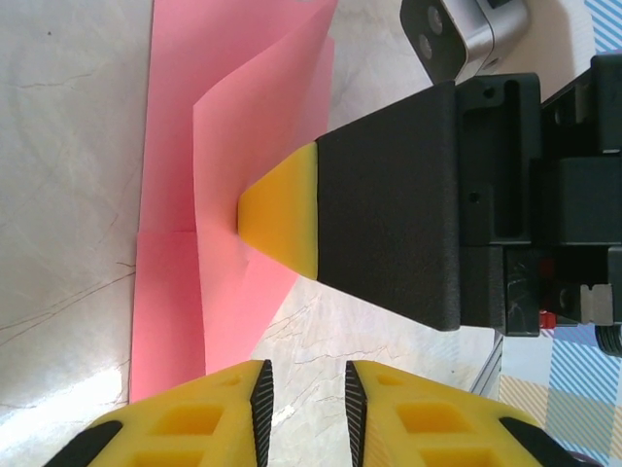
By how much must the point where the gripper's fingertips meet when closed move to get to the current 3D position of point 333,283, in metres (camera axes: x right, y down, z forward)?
(0.006, -0.023, 0.001)

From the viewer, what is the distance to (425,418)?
0.231 feet

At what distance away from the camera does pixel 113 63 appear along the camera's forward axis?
103mm

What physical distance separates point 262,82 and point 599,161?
4.41 inches

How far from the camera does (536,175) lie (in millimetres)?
87

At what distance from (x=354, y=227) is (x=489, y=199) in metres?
0.031

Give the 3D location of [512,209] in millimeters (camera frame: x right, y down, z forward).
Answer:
(49, -6, 90)

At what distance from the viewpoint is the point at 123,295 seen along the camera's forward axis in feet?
0.365

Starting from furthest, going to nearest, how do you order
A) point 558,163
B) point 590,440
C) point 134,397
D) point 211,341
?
1. point 590,440
2. point 211,341
3. point 134,397
4. point 558,163

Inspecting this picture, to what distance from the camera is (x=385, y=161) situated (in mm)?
88

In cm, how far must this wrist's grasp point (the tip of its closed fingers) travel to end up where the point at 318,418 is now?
12.8

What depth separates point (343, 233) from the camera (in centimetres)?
9.3

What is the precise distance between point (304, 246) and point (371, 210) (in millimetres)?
20

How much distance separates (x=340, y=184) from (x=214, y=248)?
2.40 inches

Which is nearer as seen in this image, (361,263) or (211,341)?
(361,263)

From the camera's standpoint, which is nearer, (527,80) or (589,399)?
(527,80)

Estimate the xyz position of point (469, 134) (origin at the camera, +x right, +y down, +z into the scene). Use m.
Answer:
(0.038, -0.023, 0.088)

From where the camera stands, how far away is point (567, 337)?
604 millimetres

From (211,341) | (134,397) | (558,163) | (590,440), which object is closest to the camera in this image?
(558,163)

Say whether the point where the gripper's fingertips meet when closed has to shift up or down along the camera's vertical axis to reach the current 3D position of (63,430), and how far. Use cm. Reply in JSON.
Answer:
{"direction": "down", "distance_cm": 1.7}

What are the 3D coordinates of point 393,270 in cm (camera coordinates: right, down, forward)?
(2.0, 0.8, 8.7)

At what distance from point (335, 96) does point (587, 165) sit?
13.1 cm

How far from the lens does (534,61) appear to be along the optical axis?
119mm

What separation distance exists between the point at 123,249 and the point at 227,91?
0.065 meters

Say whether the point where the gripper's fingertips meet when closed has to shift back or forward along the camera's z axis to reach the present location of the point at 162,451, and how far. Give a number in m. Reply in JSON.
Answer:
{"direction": "back", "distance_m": 0.036}

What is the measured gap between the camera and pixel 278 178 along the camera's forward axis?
0.106 metres

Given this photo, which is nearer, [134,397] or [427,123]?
[427,123]
